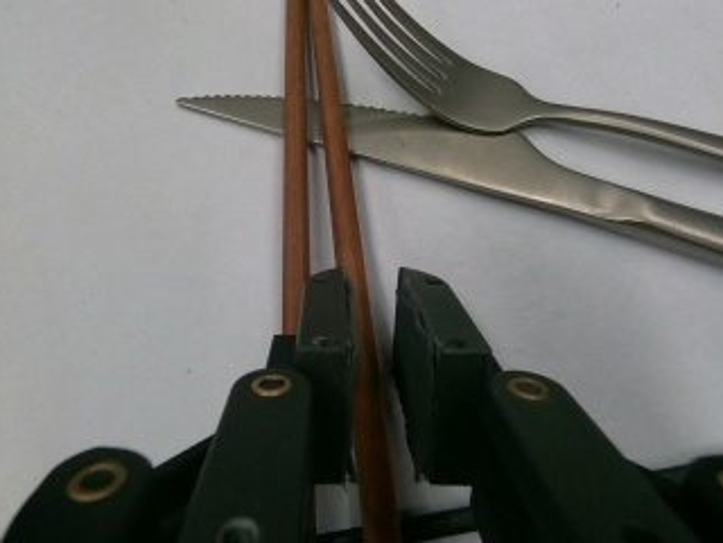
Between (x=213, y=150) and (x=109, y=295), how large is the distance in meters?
0.05

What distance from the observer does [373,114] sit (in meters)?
0.14

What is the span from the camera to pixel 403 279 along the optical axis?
94 millimetres

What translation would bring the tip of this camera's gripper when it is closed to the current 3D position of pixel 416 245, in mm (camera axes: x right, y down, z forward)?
(14, -13, 12)

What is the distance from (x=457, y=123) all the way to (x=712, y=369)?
83 millimetres

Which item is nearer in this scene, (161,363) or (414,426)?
(414,426)

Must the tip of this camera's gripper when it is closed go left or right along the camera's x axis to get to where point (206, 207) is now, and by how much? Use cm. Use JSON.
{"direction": "left", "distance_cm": 4.1}

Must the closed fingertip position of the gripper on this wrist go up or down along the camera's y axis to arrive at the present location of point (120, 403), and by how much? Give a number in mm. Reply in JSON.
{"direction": "down", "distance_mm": 24}

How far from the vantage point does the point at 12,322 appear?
0.12 m

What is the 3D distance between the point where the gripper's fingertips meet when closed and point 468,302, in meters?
0.03

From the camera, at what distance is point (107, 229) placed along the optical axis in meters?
0.12

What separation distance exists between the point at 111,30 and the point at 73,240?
0.07 meters

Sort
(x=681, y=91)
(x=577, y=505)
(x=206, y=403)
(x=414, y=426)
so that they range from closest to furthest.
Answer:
(x=577, y=505) → (x=414, y=426) → (x=206, y=403) → (x=681, y=91)

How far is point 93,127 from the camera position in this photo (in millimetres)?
136

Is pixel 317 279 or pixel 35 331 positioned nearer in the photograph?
pixel 317 279

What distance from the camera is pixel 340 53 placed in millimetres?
145

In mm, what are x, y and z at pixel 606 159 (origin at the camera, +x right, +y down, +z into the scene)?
(64, -29, 134)

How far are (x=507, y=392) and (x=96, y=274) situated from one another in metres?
0.10

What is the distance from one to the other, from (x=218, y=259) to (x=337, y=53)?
0.07 m

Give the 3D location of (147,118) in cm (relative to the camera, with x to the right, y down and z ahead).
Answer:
(-6.2, -4.4, 13.7)

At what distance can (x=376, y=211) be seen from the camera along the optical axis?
0.13 meters

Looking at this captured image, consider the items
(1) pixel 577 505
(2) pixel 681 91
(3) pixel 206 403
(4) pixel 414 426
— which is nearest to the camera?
(1) pixel 577 505

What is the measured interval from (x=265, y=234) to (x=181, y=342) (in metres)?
0.03

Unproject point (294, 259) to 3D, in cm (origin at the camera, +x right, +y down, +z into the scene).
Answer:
(-1.6, -0.3, 11.8)

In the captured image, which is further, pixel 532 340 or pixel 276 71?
pixel 276 71

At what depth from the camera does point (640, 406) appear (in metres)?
0.11

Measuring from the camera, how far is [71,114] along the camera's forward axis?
0.14m
